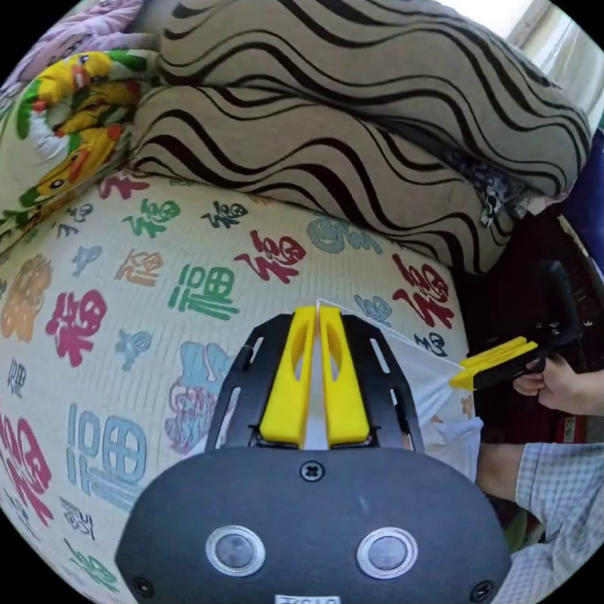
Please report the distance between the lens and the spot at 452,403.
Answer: 318 mm from the camera.
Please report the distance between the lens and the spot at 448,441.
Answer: 273 mm from the camera.
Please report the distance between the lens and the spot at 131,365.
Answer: 223 mm from the camera.
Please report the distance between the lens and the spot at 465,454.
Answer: 269 mm from the camera.
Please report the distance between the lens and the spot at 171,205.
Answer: 360 mm from the camera.
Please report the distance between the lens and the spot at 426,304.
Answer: 416 mm from the camera.
